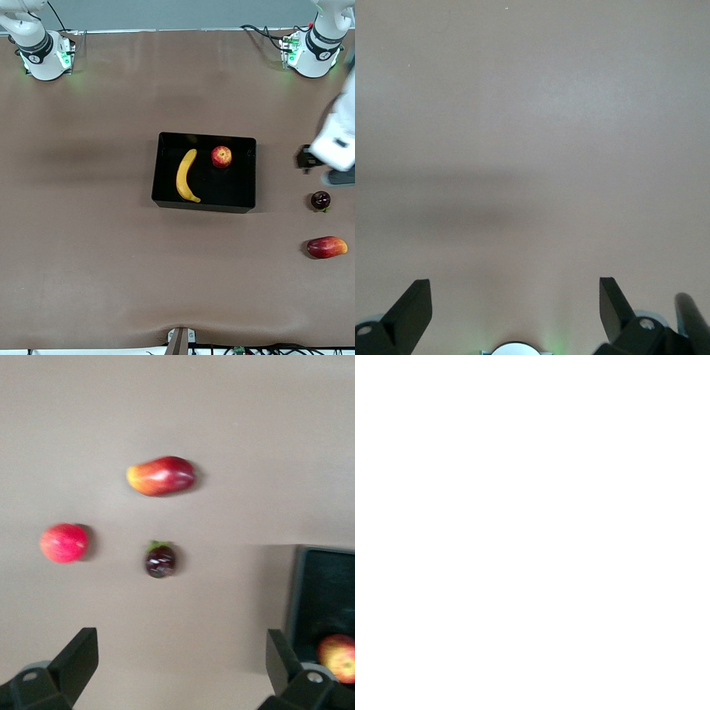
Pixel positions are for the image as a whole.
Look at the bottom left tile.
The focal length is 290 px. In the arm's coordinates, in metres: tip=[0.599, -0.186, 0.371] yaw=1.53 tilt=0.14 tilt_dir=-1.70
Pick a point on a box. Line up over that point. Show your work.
Box: at (346, 577)
Going straight down, the gripper lands at: (223, 553)
Gap right in the image ≈ 0.218 m
Gap up in the image ≈ -0.042 m
Image right, in the arm's axes = (cos(yaw), sin(yaw)) = (cos(1.53), sin(1.53)) = (0.041, 0.999)
Image up, in the arm's axes = (-sin(yaw), cos(yaw)) = (-0.999, 0.041)
Move = gap right × image right + gap up × image up = 0.218 × (0.041, 0.999) + (-0.042) × (-0.999, 0.041) = (0.051, 0.216) m
Goal = tip + move = (0.599, -0.186) + (0.051, 0.216) = (0.650, 0.030) m
Distance to move = √(0.051² + 0.216²) = 0.222 m
Already lined up (within 0.02 m)? 0.222 ≥ 0.02, so no
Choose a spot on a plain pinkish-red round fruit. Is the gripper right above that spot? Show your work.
Plain pinkish-red round fruit: at (64, 544)
Going straight down, the gripper lands at: (223, 553)
Gap right in the image ≈ -0.282 m
Gap up in the image ≈ 0.025 m
Image right, in the arm's axes = (cos(yaw), sin(yaw)) = (cos(1.53), sin(1.53)) = (0.041, 0.999)
Image up, in the arm's axes = (-sin(yaw), cos(yaw)) = (-0.999, 0.041)
Move = gap right × image right + gap up × image up = -0.282 × (0.041, 0.999) + 0.025 × (-0.999, 0.041) = (-0.037, -0.281) m
Goal = tip + move = (0.599, -0.186) + (-0.037, -0.281) = (0.562, -0.467) m
Distance to move = √((-0.037)² + (-0.281)²) = 0.283 m
Lined up (within 0.02 m)? 0.283 ≥ 0.02, so no
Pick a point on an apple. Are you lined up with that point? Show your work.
Apple: at (345, 657)
Going straight down, the gripper lands at: (223, 553)
Gap right in the image ≈ 0.198 m
Gap up in the image ≈ -0.161 m
Image right, in the arm's axes = (cos(yaw), sin(yaw)) = (cos(1.53), sin(1.53)) = (0.041, 0.999)
Image up, in the arm's axes = (-sin(yaw), cos(yaw)) = (-0.999, 0.041)
Move = gap right × image right + gap up × image up = 0.198 × (0.041, 0.999) + (-0.161) × (-0.999, 0.041) = (0.169, 0.191) m
Goal = tip + move = (0.599, -0.186) + (0.169, 0.191) = (0.768, 0.005) m
Distance to move = √(0.169² + 0.191²) = 0.255 m
Lined up (within 0.02 m)? 0.255 ≥ 0.02, so no
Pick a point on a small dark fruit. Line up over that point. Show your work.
Small dark fruit: at (161, 560)
Going straight down, the gripper lands at: (223, 553)
Gap right in the image ≈ -0.106 m
Gap up in the image ≈ -0.005 m
Image right, in the arm's axes = (cos(yaw), sin(yaw)) = (cos(1.53), sin(1.53)) = (0.041, 0.999)
Image up, in the arm's axes = (-sin(yaw), cos(yaw)) = (-0.999, 0.041)
Move = gap right × image right + gap up × image up = -0.106 × (0.041, 0.999) + (-0.005) × (-0.999, 0.041) = (0.001, -0.106) m
Goal = tip + move = (0.599, -0.186) + (0.001, -0.106) = (0.600, -0.292) m
Distance to move = √(0.001² + (-0.106)²) = 0.106 m
Already lined up (within 0.02 m)? 0.106 ≥ 0.02, so no
